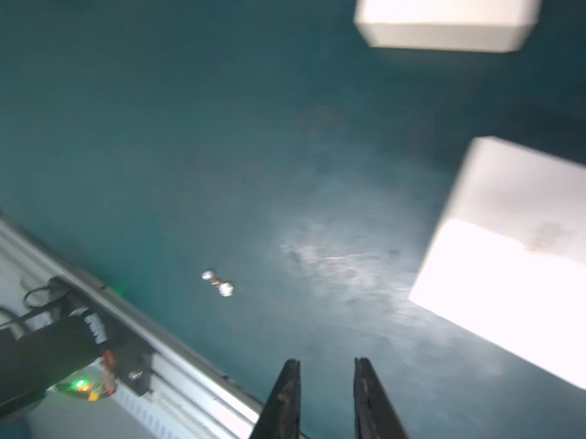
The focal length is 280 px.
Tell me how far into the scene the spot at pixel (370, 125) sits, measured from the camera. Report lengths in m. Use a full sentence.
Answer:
The distance from the camera to the spot at pixel (370, 125) is 0.192 m.
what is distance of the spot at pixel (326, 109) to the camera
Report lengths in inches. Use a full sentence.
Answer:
The camera is separated from the spot at pixel (326, 109) by 8.1 in.
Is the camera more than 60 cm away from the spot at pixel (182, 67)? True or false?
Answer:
false
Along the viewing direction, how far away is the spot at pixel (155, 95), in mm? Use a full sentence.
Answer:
The camera sees the spot at pixel (155, 95) at a depth of 286 mm.
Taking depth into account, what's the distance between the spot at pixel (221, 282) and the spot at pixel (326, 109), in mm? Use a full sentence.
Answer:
Measured point to point, the spot at pixel (221, 282) and the spot at pixel (326, 109) are 180 mm apart.
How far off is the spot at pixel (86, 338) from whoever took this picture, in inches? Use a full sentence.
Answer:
From the viewpoint of this photo, the spot at pixel (86, 338) is 13.9 in away.
